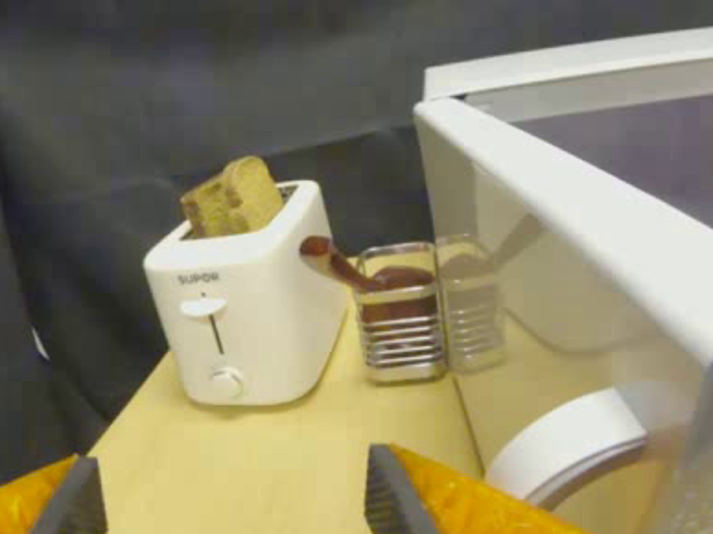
1. The surface at (67,196) — depth in inches? Roughly is fine. Number only.
32
2. I need to know which is nearer the camera, the surface at (607,286) or the surface at (205,258).
surface at (607,286)
3. Compute the depth of the surface at (304,431) in camera coordinates. Measure in inches. Roughly is fine. Number only.
19
4. Please compute the straight-line distance between the surface at (304,431) and the surface at (67,196). Measure in inches. Roughly is fine. Number only.
23
